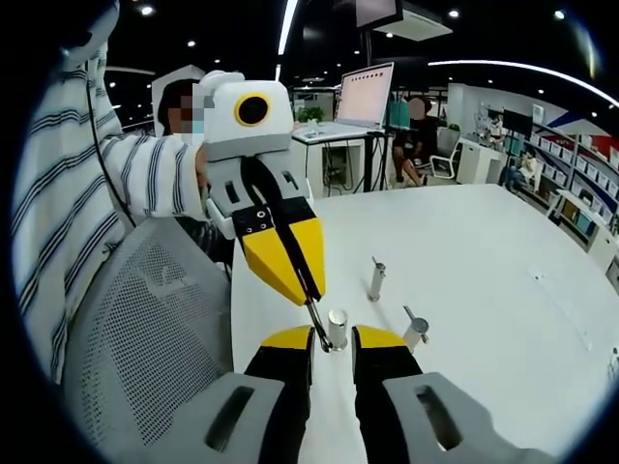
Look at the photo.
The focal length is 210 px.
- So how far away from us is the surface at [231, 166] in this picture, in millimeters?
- about 144mm
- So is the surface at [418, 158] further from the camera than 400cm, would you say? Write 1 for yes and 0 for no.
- 0
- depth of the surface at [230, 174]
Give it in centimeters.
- about 13.9cm
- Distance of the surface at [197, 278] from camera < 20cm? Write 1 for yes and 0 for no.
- 0
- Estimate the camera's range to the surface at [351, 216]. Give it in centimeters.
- about 47.6cm
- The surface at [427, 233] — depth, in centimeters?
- about 41.0cm
